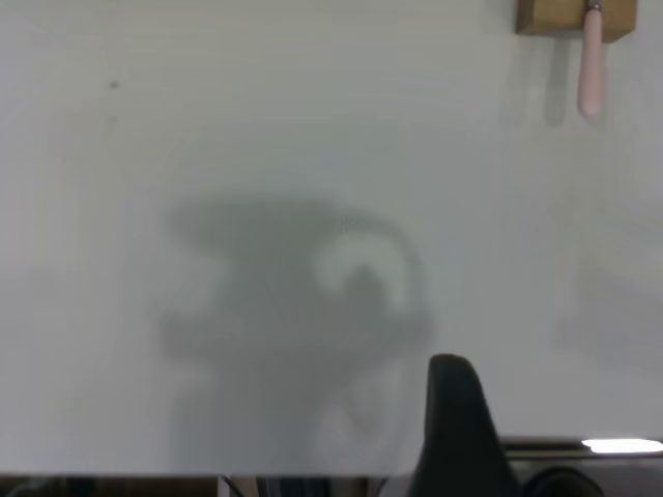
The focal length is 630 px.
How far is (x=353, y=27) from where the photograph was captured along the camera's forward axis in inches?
15.86

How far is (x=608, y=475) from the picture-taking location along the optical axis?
0.41 meters

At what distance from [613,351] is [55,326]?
0.35 metres

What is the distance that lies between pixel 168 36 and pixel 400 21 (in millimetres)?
146

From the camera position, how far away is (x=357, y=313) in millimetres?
400

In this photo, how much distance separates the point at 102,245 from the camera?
39.4cm

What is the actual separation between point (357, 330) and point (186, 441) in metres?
0.13

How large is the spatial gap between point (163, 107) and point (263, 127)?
0.06 meters

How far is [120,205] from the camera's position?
1.295 feet

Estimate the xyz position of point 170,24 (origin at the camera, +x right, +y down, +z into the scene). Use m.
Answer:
(-0.105, -0.145, 0.398)

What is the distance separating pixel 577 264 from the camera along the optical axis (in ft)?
1.33

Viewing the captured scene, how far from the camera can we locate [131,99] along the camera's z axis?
15.60 inches

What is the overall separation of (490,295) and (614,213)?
0.10m

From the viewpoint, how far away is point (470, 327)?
403 millimetres

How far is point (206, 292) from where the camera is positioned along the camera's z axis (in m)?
0.40

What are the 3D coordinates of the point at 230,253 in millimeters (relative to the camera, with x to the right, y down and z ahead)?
(-68, -2, 397)

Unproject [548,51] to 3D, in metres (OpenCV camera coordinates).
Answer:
(0.134, -0.131, 0.408)
